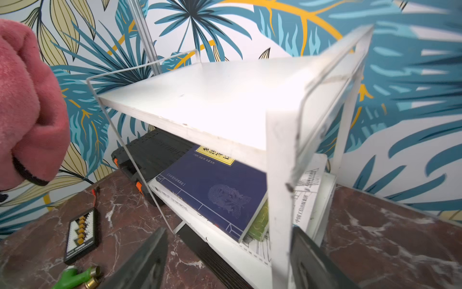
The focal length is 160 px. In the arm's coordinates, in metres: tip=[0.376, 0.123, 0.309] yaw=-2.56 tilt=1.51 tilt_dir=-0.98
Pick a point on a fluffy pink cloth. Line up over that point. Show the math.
Fluffy pink cloth: pixel (34, 121)
Going straight down, the gripper lands: below the image
Offset right in the image ≈ -0.177 m
Offset up in the image ≈ 0.083 m
Image right, in the arm's axes = (cos(yaw), sin(yaw)) = (cos(-2.56), sin(-2.56)) = (-0.836, -0.549)
Image up, in the arm's axes = (-sin(yaw), cos(yaw)) = (0.549, -0.836)
Move = offset right * image right + offset up * image up = -0.177 * (-0.836, -0.549) + 0.083 * (0.549, -0.836) = (0.194, 0.028) m
Goal = tip + move = (0.376, 0.123) + (0.194, 0.028) = (0.570, 0.151) m
Length of the move = sqrt(0.194^2 + 0.028^2) = 0.196 m
Already lined up (within 0.02 m)? 0.196 >= 0.02, so no
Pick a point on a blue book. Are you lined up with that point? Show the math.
Blue book: pixel (222, 187)
Going straight down, the gripper lands: below the image
Offset right in the image ≈ -0.021 m
Offset up in the image ≈ 0.124 m
Image right, in the arm's axes = (cos(yaw), sin(yaw)) = (cos(-2.56), sin(-2.56)) = (-0.836, -0.549)
Image up, in the arm's axes = (-sin(yaw), cos(yaw)) = (0.549, -0.836)
Move = offset right * image right + offset up * image up = -0.021 * (-0.836, -0.549) + 0.124 * (0.549, -0.836) = (0.086, -0.092) m
Goal = tip + move = (0.376, 0.123) + (0.086, -0.092) = (0.462, 0.031) m
Length of the move = sqrt(0.086^2 + (-0.092)^2) = 0.126 m
Lined up (within 0.02 m)? 0.126 >= 0.02, so no
